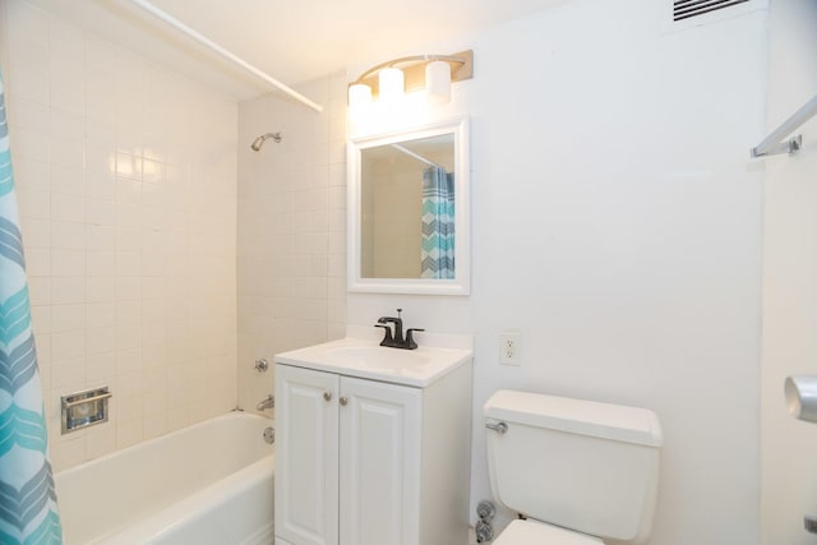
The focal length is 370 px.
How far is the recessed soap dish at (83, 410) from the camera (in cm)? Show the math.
Opposite edges: (60, 410), (111, 396)
Physical span ≈ 21.9 cm
Apparent span = sqrt((111 - 60)^2 + (410 - 396)^2) = 53 px
Distance from the camera = focal length * physical span / apparent span = 370 * 21.9 / 53 = 152.9 cm
